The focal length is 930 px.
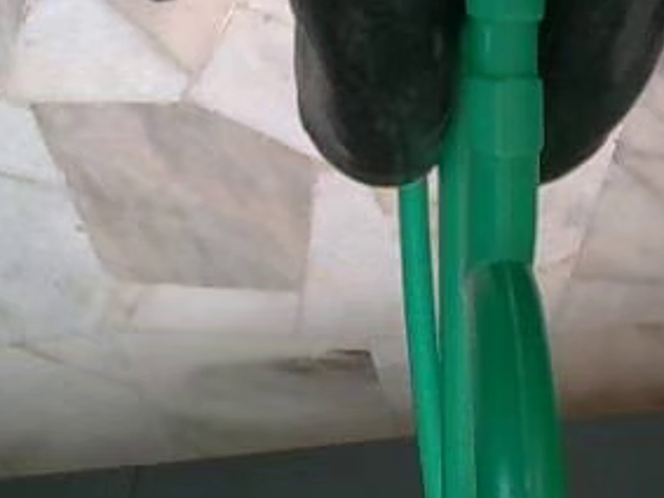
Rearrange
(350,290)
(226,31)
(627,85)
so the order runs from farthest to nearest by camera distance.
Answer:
(350,290), (226,31), (627,85)

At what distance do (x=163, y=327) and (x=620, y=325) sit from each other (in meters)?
0.553

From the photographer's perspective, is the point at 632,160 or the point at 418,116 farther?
the point at 632,160

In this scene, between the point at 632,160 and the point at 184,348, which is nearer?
the point at 632,160

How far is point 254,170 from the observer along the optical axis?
100.3 cm

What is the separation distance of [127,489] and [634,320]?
1.981ft

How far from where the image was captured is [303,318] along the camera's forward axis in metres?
1.147

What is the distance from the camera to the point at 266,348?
1.184 metres

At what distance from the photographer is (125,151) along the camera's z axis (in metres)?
0.995

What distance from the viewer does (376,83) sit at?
73 millimetres

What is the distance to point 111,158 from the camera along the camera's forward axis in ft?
3.283

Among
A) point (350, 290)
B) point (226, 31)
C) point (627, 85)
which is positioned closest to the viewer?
point (627, 85)

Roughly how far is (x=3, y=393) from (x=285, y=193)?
49.3 centimetres

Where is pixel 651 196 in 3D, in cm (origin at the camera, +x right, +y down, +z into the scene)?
(34.7, -5.7, 99.0)

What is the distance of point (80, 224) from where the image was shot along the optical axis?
1.061 m

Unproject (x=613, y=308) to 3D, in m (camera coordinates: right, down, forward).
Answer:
(0.338, 0.073, 1.103)

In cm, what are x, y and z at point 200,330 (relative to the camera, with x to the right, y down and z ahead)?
(-15.6, 9.7, 116.5)

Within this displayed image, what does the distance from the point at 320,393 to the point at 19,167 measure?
46.6 cm

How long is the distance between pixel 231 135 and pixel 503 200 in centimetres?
92.2

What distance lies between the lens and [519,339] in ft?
0.204

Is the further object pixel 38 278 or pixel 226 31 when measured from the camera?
pixel 38 278

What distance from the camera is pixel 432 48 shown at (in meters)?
0.069
